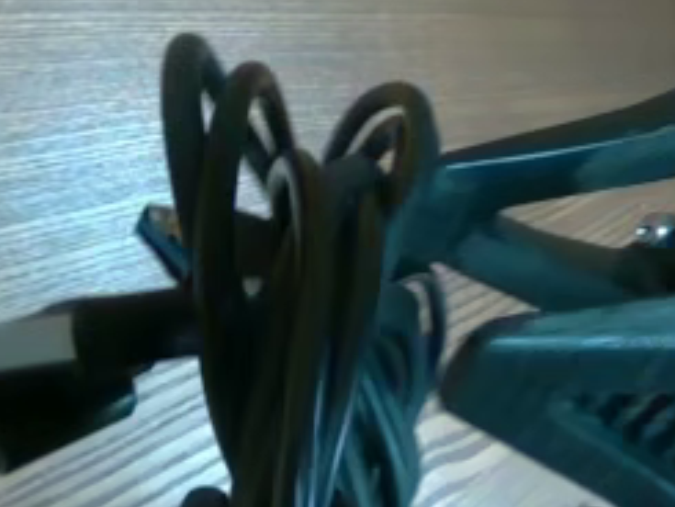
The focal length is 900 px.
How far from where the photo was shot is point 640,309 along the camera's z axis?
108 mm

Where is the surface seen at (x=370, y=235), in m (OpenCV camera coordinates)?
(0.003, -0.002, 0.099)

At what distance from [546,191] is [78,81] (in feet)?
0.657

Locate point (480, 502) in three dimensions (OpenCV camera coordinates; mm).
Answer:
(73, 129, 477)

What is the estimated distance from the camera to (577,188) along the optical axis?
13.0cm

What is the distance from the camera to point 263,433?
87 millimetres

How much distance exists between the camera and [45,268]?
274 mm

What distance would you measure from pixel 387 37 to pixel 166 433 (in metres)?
0.220

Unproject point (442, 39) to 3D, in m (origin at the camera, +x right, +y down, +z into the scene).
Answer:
(0.053, -0.112, 0.466)

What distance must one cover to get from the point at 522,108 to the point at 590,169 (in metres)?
0.418

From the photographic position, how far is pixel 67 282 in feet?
0.919

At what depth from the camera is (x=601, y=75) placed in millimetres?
629

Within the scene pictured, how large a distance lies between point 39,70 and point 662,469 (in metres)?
0.223

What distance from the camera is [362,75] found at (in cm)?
41.0

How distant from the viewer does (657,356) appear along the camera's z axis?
0.105 metres

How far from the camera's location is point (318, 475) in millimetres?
85
